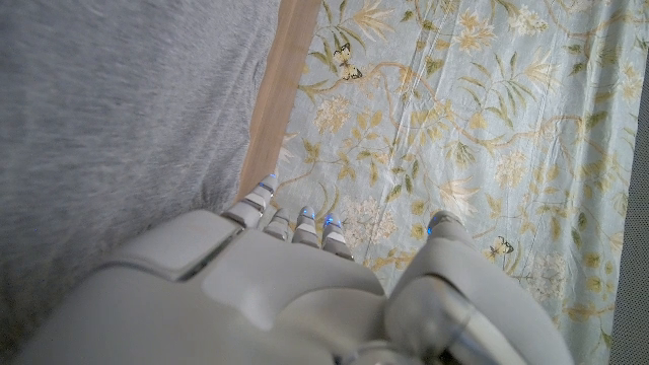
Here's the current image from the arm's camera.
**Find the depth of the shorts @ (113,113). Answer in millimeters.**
99 mm

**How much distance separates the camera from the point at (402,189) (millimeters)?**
506 mm

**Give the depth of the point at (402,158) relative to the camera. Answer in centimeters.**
51.1 cm

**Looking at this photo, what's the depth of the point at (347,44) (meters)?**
0.527 m

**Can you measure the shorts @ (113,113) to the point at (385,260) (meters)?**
0.479 m

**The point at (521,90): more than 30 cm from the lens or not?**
yes

